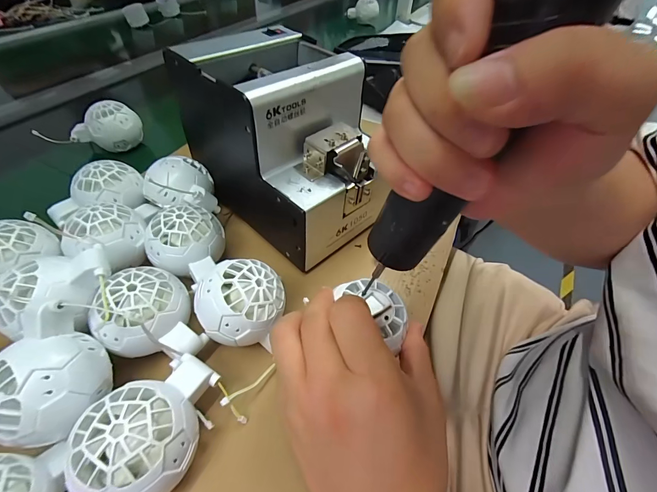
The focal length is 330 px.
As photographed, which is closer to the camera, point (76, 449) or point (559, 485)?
point (76, 449)

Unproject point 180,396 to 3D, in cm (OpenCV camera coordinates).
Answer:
(-8.9, 9.0, 19.6)

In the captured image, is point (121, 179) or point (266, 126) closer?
point (266, 126)

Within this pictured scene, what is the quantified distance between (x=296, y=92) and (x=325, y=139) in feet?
0.14

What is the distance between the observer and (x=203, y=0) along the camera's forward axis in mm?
1075

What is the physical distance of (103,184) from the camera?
297 millimetres

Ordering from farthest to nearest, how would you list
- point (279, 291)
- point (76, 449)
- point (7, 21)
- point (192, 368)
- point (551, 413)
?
point (7, 21), point (551, 413), point (279, 291), point (192, 368), point (76, 449)

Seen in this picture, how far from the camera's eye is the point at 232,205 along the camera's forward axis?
349 millimetres

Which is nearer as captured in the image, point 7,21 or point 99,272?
point 99,272

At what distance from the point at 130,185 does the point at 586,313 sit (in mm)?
579

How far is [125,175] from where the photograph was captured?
1.032ft

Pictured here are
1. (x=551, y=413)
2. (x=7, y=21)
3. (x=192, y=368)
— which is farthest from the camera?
(x=7, y=21)

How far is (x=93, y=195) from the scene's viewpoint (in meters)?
0.30

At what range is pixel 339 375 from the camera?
0.525 feet

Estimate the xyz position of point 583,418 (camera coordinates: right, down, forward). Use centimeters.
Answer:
(18.7, 12.7, 24.2)

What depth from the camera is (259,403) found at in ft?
0.74

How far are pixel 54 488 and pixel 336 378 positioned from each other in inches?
6.46

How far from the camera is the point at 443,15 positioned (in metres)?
0.10

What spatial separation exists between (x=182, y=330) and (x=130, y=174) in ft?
0.58

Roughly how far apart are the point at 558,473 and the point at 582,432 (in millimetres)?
33

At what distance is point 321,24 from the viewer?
1176 millimetres

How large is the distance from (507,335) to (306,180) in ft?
1.15

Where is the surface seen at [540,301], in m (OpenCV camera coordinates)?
(0.292, 0.077, 0.452)
